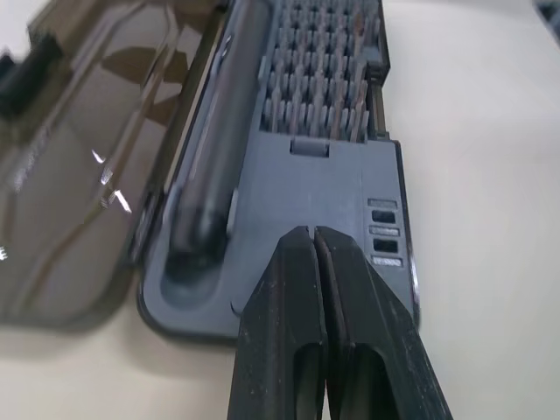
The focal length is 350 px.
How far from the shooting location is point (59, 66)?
0.505 ft

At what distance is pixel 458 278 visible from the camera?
0.117 metres

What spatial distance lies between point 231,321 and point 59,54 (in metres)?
0.149

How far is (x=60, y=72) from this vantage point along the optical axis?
152mm

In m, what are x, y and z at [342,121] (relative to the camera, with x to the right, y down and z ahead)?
(0.024, -0.034, 0.130)

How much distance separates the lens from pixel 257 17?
145mm

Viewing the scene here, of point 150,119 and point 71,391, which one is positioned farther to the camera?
point 150,119

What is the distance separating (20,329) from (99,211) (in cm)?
4.1

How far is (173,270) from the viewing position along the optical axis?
97 millimetres

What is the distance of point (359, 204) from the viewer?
11.2 cm

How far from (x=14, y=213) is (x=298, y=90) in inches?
4.29

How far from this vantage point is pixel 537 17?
8.09 inches

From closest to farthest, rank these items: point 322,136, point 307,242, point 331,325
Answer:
point 331,325 < point 307,242 < point 322,136

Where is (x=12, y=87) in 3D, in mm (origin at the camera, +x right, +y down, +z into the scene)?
(-107, -50, 137)

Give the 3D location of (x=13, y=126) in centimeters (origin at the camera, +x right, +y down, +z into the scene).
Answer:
(-10.5, -3.4, 13.4)

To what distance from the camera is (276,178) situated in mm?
115

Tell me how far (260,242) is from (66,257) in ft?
0.205

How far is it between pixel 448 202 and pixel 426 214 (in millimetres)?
11

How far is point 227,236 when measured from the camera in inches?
3.96

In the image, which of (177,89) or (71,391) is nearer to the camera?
(71,391)

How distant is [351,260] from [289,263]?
13mm

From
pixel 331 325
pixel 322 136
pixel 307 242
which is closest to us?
pixel 331 325
